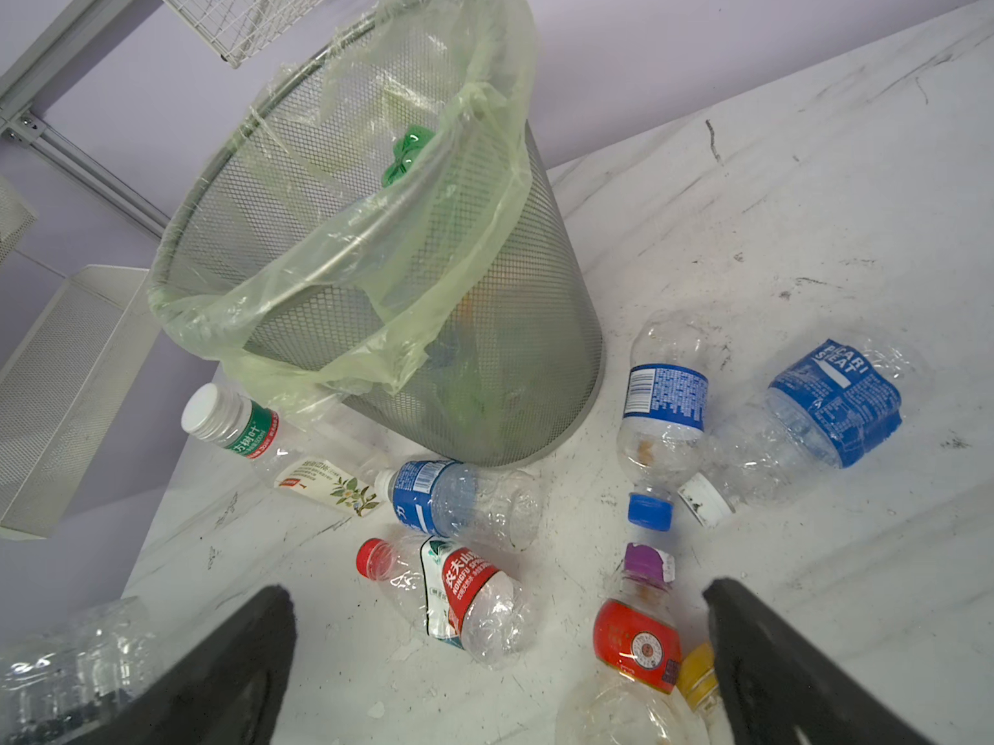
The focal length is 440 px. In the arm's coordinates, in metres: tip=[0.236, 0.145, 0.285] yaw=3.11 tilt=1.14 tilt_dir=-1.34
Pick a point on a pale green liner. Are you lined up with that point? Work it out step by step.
Pale green liner: at (489, 180)
Going straight down, the gripper lands at: (680, 649)
Offset right in the image ≈ -0.008 m
Offset up in the image ≈ 0.166 m
Image right, in the arm's axes = (cos(yaw), sin(yaw)) = (cos(3.11), sin(3.11)) = (-1.000, 0.032)
Image up, in the arm's axes = (-sin(yaw), cos(yaw)) = (-0.032, -1.000)
Move = offset right × image right + offset up × image up = -0.008 × (-1.000, 0.032) + 0.166 × (-0.032, -1.000) = (0.003, -0.166) m
Target = tip + move = (0.236, 0.145) + (0.003, -0.166) = (0.239, -0.021) m
Distance to move = √(0.003² + (-0.166)²) = 0.166 m
Lined up (within 0.02 m)? 0.166 ≥ 0.02, so no
